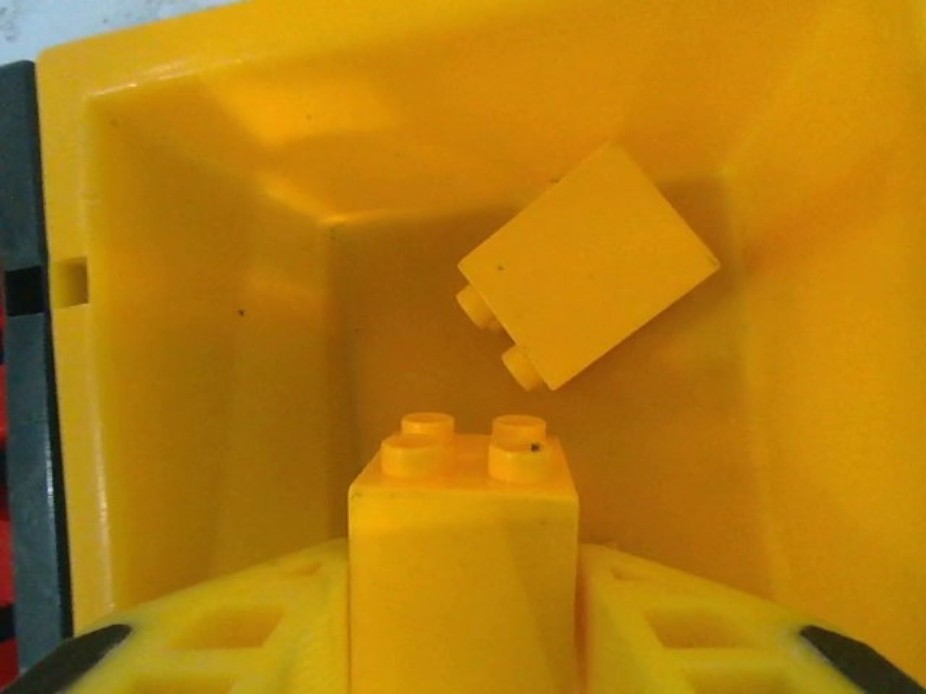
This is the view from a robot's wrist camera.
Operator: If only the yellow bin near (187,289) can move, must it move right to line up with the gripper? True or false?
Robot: True
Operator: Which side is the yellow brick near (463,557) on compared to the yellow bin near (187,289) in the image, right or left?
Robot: right
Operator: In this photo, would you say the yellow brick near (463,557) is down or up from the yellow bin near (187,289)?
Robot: down
